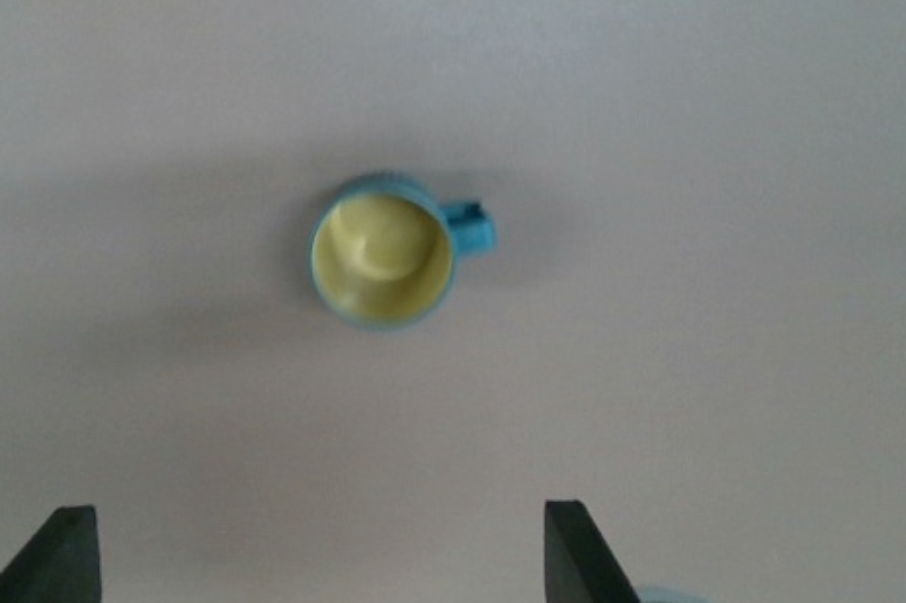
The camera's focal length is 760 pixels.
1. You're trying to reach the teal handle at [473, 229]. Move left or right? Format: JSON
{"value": "right"}
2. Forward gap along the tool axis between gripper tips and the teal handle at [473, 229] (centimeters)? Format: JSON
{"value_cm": 31.6}
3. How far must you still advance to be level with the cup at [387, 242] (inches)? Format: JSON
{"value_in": 13.5}
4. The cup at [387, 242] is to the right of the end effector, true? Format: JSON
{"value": true}
